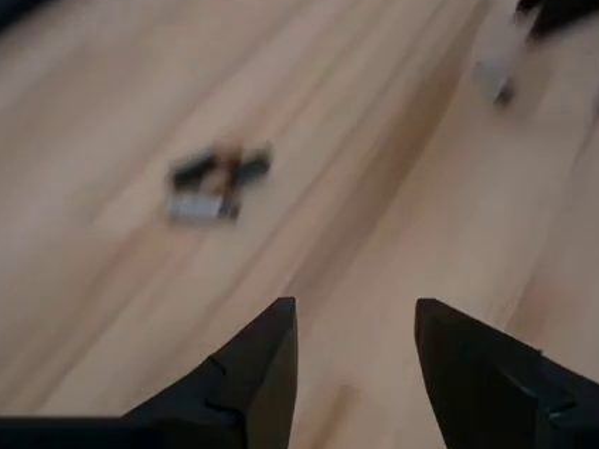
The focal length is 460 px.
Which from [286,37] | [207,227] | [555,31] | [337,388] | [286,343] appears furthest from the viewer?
[286,37]

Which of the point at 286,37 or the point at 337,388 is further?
the point at 286,37

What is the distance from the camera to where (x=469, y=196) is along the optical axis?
0.330 m

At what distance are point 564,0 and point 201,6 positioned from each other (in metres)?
0.253

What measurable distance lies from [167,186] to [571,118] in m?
0.338

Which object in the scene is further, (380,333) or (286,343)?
(380,333)

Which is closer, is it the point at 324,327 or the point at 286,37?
the point at 324,327

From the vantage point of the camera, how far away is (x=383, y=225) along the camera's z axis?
12.02 inches

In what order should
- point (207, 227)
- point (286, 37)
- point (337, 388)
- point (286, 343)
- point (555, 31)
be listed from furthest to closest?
point (286, 37)
point (555, 31)
point (207, 227)
point (337, 388)
point (286, 343)

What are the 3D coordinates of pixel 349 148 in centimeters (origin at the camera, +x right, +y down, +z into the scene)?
(3.5, -5.4, 32.6)

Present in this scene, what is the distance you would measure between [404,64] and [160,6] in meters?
0.192

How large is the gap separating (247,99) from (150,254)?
0.426 ft

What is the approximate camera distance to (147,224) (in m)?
0.274

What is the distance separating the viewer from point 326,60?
357 mm

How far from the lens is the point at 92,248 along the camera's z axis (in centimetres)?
26.2

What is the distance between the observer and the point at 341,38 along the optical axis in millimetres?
370

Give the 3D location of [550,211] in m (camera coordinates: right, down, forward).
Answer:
(0.189, -0.010, 0.339)

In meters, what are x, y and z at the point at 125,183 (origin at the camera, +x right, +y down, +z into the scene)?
(-0.106, -0.025, 0.282)

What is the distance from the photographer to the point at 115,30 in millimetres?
328

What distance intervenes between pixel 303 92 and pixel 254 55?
47mm

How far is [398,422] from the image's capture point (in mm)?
254

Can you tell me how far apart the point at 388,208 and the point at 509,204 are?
97 millimetres

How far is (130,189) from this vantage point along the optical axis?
0.281 metres
